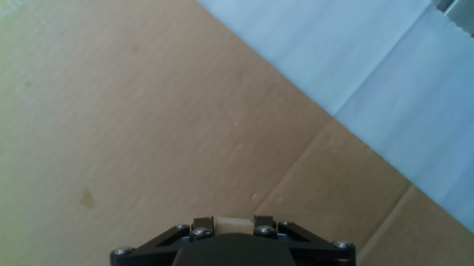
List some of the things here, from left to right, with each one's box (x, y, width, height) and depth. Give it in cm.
brown cardboard sheet: [0, 0, 473, 266]; 28.2 cm
white paper sheet: [198, 0, 276, 232]; 29.5 cm

